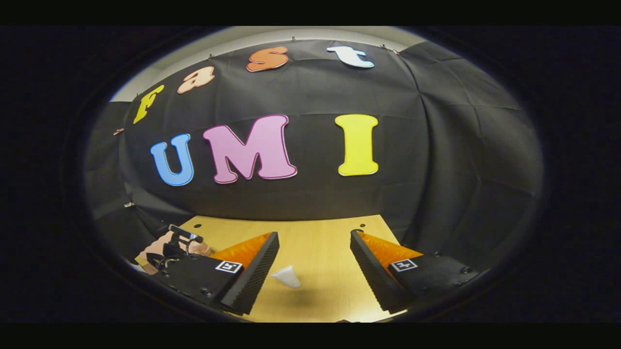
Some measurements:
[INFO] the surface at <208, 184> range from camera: 58 cm
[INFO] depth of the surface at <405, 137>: 50 cm
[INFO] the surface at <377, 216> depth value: 67 cm
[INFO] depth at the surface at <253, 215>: 67 cm
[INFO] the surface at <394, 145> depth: 52 cm
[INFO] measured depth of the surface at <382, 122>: 48 cm
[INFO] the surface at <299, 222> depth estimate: 70 cm
